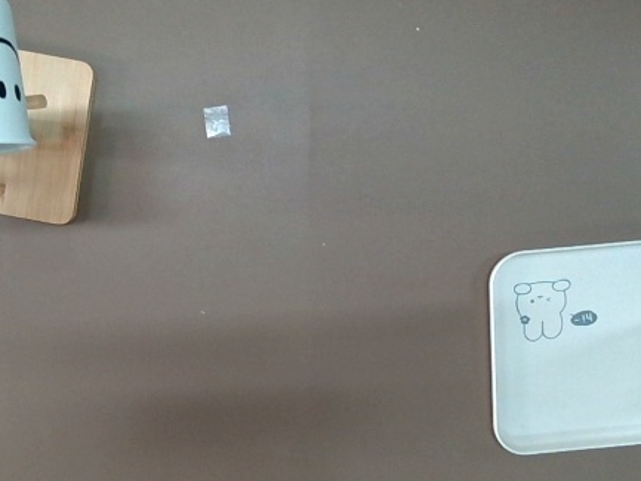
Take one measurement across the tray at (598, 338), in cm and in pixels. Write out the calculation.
Actual size ≈ 21.6 cm
Edges: (593, 246), (611, 446)
Size in the image = √((611 − 593)² + (446 − 246)²) = 201 px
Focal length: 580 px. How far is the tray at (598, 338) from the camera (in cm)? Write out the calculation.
Distance = focal length × actual size / size in the image = 580 × 21.6 / 201 = 62.3 cm
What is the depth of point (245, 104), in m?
0.56
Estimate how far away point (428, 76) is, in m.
0.56
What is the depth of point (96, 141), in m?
0.57
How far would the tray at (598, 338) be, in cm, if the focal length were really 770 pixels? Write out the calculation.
Distance = focal length × actual size / size in the image = 770 × 21.6 / 201 = 82.7 cm
